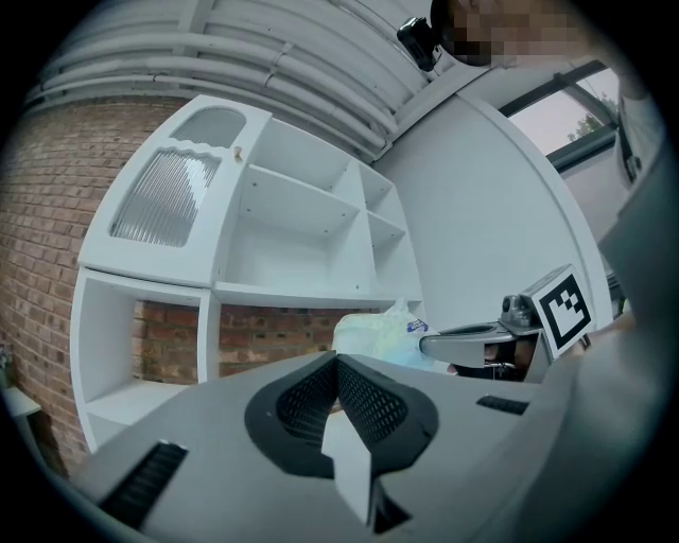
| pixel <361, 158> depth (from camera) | 1.280m |
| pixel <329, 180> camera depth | 0.748m |
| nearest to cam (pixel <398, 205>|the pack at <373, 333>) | The pack at <373, 333> |
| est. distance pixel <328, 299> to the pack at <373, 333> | 0.236m |
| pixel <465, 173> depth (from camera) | 0.749m |
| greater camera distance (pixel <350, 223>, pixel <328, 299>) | Pixel <350, 223> |
